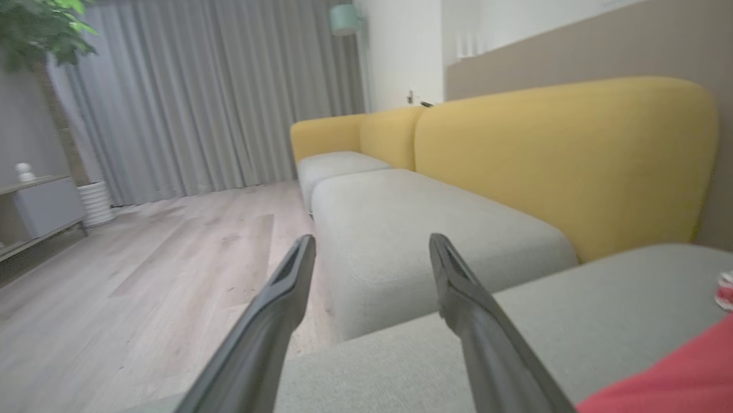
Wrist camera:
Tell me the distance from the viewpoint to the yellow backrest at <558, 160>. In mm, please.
736 mm
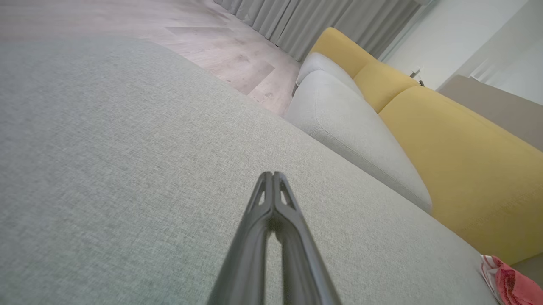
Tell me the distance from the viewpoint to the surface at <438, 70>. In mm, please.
1688 mm
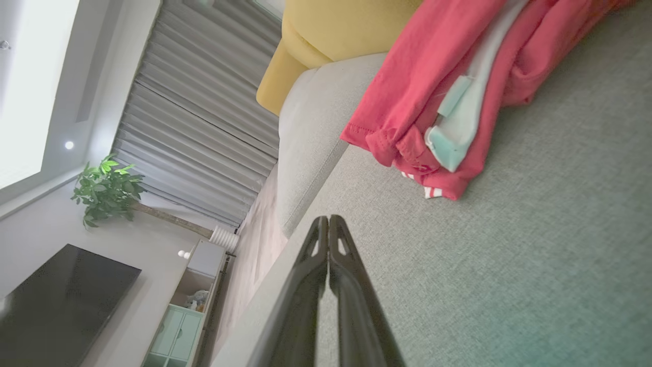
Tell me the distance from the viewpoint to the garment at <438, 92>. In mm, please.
160 mm
